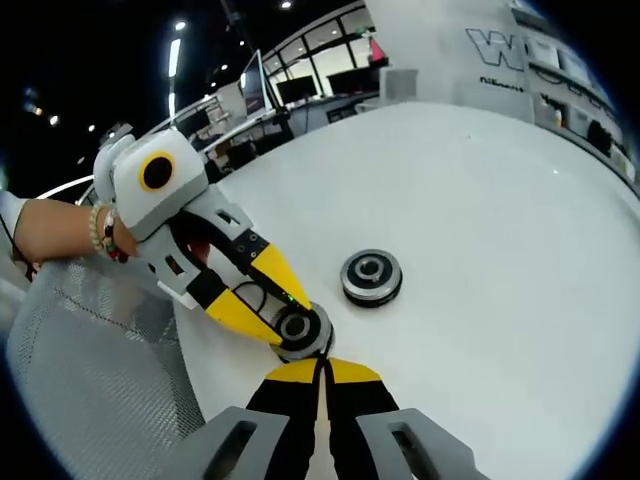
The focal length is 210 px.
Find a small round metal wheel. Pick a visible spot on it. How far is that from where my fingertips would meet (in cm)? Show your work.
Where the fingertips would meet: pixel (328, 351), depth ≈ 12.5 cm
Small round metal wheel: pixel (372, 274), depth ≈ 13.9 cm
Forward = object depth − fingertip depth = 13.9 − 12.5 = 1.4 cm
Right of the fingertips ≈ 2.9 cm
Down from the fingertips ≈ -4.9 cm
Distance = √(forward² + right² + down²) = √(1.4² + 2.9² + (-4.9)²) = 5.9 cm
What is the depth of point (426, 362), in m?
0.10
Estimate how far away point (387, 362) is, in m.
0.11
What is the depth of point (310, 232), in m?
0.22
